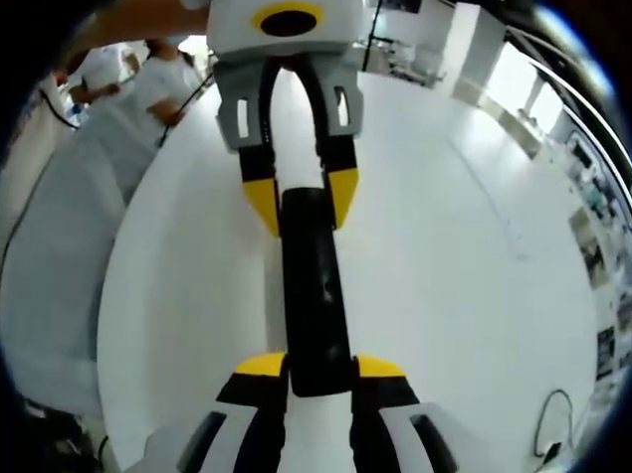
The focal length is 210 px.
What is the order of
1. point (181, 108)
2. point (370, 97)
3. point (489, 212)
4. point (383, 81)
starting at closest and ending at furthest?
point (489, 212) → point (181, 108) → point (370, 97) → point (383, 81)

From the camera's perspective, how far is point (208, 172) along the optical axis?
0.819ft

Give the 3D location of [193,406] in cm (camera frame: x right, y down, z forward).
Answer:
(-10.8, 14.4, 11.3)

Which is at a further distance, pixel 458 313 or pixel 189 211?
pixel 189 211

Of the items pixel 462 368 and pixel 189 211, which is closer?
pixel 462 368

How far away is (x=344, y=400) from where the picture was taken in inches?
5.14

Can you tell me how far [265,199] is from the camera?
14.1cm

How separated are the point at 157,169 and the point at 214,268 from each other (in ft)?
0.731

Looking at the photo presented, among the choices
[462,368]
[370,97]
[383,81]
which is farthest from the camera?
[383,81]

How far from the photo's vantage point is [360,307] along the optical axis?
0.570ft

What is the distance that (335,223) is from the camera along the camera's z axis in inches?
6.04

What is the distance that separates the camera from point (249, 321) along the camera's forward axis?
0.527 feet

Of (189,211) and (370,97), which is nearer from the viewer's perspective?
(189,211)

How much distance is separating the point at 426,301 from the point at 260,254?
168 millimetres

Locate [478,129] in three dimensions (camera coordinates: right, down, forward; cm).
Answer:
(52.2, -36.2, 46.6)

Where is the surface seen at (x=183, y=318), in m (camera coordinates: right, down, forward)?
(-0.122, 0.073, 0.154)

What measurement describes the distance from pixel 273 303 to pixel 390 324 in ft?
0.345

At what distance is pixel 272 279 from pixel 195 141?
28.4cm

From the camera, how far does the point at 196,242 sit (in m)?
0.195

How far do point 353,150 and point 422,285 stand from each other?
145 mm

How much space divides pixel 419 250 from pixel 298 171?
0.565 ft

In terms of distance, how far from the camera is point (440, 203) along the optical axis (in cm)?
25.0

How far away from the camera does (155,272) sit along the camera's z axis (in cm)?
17.3
